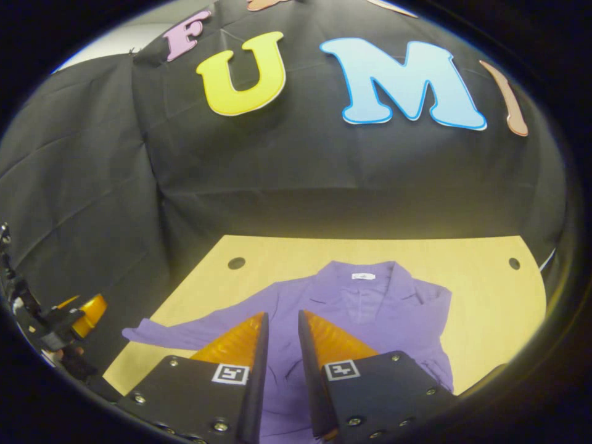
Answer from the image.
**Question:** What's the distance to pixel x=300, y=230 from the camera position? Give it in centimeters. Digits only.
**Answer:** 65.0

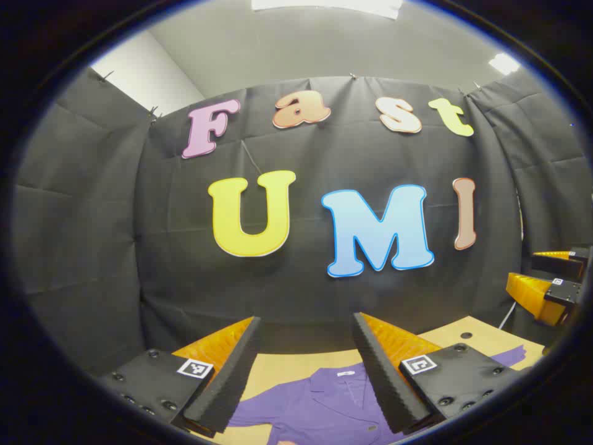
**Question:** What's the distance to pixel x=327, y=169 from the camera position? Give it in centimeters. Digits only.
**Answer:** 74.7

